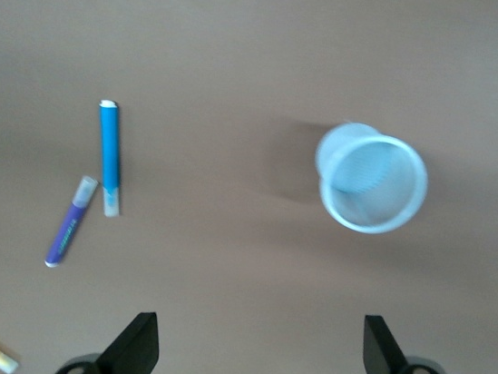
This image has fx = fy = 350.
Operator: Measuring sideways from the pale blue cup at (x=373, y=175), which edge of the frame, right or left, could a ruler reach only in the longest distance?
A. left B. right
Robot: A
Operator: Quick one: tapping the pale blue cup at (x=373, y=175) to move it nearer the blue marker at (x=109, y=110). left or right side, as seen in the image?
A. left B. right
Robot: B
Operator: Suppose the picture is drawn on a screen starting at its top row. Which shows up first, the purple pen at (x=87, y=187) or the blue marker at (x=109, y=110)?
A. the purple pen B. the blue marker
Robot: B
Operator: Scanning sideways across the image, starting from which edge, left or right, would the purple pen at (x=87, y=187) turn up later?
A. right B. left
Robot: A
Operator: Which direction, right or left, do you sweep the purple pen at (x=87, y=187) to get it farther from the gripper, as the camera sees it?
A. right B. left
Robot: B
